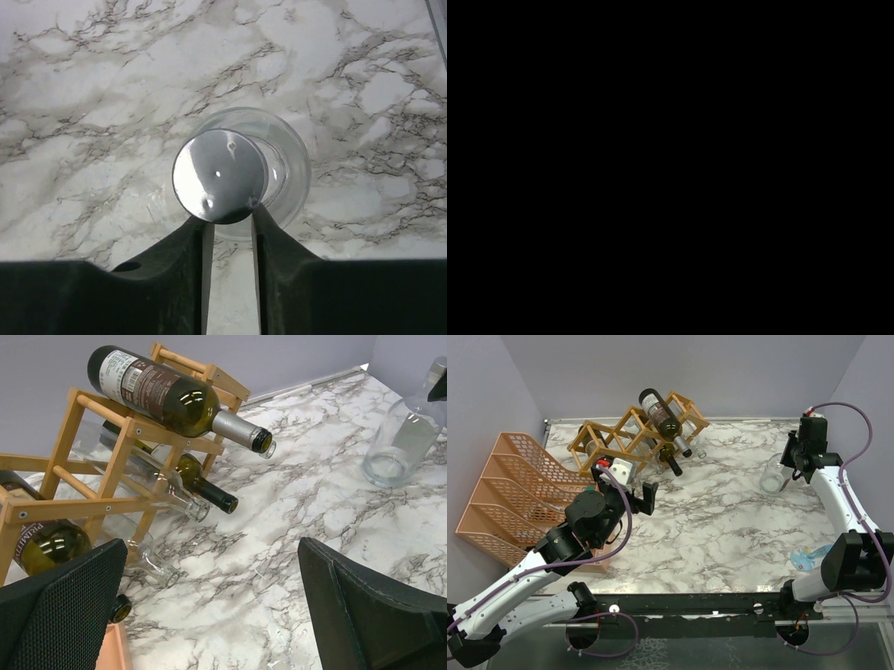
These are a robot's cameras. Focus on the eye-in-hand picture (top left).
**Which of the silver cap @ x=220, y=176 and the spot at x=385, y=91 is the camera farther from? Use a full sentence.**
Between the silver cap @ x=220, y=176 and the spot at x=385, y=91, the object deeper in the scene is the spot at x=385, y=91.

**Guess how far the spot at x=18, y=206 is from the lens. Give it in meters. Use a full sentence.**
Along the camera's viewing axis, the spot at x=18, y=206 is 0.372 meters out.

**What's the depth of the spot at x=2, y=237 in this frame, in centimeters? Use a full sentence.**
Seen from the camera, the spot at x=2, y=237 lies at a depth of 37.4 centimeters.

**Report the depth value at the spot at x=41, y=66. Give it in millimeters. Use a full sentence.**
From where the picture was taken, the spot at x=41, y=66 is about 372 millimeters away.

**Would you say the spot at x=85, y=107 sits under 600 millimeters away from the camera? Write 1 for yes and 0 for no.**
1

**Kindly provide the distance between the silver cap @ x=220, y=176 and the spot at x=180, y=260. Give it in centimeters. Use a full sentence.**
The distance from the silver cap @ x=220, y=176 to the spot at x=180, y=260 is 4.3 centimeters.

